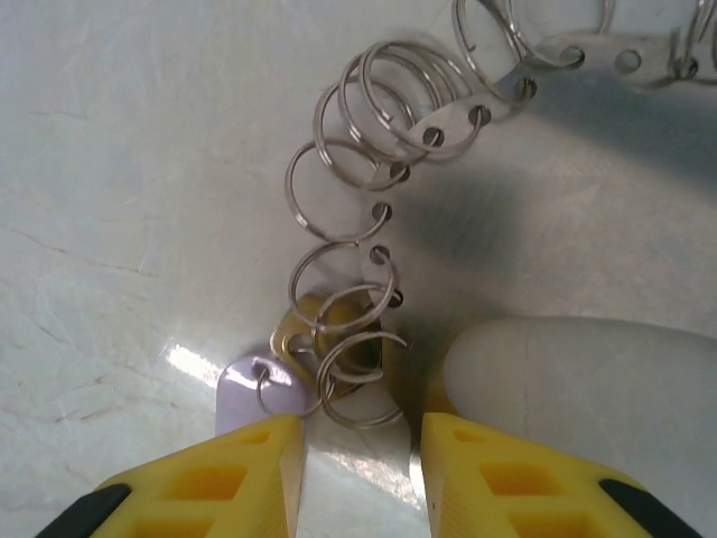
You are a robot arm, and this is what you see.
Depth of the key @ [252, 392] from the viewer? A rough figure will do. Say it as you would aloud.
four inches
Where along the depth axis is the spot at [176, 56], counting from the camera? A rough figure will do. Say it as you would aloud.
four inches
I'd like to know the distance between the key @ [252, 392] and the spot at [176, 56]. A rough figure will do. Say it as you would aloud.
three inches
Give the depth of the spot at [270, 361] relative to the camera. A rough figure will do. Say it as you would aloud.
four inches
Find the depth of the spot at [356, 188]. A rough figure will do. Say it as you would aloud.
four inches
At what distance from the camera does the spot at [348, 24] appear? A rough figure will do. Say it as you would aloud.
four inches
